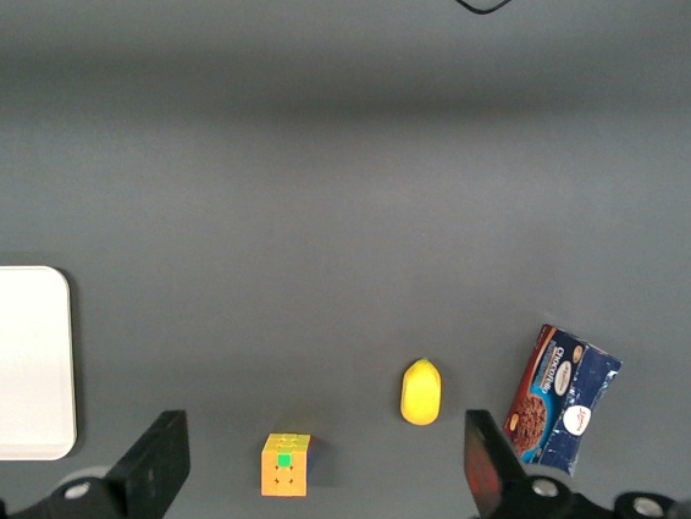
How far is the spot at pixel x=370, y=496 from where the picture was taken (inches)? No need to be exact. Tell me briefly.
Estimated at 25 inches.
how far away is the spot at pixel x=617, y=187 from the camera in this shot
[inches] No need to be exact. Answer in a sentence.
Its depth is about 23 inches.
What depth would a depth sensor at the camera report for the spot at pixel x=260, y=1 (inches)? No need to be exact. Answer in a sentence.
The depth is 23 inches.
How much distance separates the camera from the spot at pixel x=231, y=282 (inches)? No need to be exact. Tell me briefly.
24 inches, roughly.
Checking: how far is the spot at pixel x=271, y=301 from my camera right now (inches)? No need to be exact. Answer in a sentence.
Its depth is about 24 inches.
